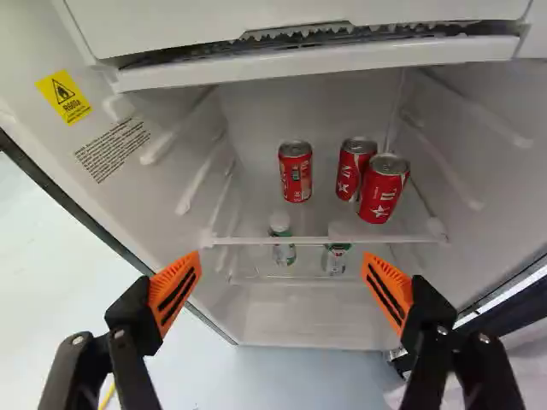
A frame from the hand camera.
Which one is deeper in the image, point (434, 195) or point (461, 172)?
point (434, 195)
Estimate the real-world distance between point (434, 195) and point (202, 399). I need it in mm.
687
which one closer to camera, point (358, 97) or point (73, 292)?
point (358, 97)
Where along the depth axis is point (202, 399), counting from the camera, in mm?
500
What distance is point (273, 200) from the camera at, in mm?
590
